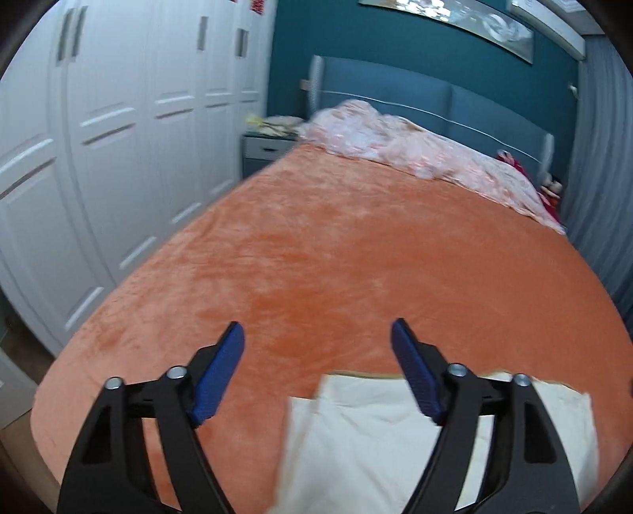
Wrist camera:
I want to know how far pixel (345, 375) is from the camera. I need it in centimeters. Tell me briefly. The depth of pixel (345, 375) is 28.5 centimeters.
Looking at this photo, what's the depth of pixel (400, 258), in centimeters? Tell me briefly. The distance between the lens and pixel (400, 258) is 50.4 centimeters.
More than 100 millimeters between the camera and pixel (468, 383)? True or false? False
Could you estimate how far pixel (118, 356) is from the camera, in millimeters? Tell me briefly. Pixel (118, 356) appears at a camera distance of 229 millimeters.
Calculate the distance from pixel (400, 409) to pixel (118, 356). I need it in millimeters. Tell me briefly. Between pixel (400, 409) and pixel (118, 356), the distance is 371 millimeters.
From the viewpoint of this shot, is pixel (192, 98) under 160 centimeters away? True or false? True
